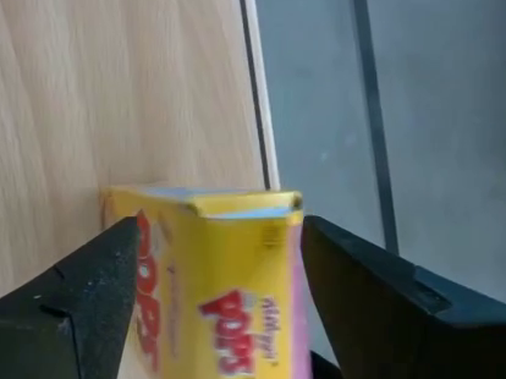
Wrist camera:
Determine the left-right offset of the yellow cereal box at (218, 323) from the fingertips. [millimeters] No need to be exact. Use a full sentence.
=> The lateral shift required before the jaws line up with the yellow cereal box is 4 millimetres to the left.
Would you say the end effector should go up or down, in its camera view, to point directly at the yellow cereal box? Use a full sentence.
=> To aim directly at the yellow cereal box, the end effector must shift, in its own camera frame, down.
